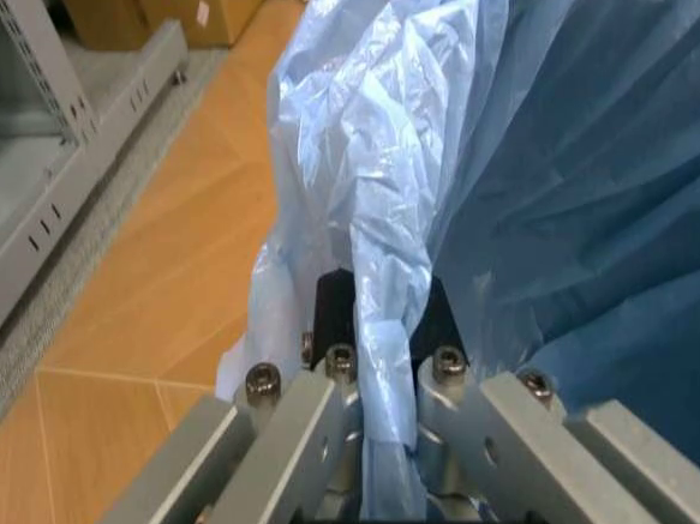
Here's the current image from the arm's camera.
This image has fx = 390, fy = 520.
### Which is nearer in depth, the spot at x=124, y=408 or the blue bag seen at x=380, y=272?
The blue bag seen at x=380, y=272 is closer to the camera.

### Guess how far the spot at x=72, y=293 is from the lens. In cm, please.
Roughly 63.8 cm from the viewpoint.

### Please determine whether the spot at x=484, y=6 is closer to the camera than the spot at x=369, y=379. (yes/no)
no

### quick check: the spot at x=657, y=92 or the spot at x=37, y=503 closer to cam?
The closer one is the spot at x=657, y=92.

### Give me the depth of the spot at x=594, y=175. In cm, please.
About 19.5 cm from the camera.

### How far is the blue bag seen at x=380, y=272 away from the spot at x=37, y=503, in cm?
Around 55.3 cm.

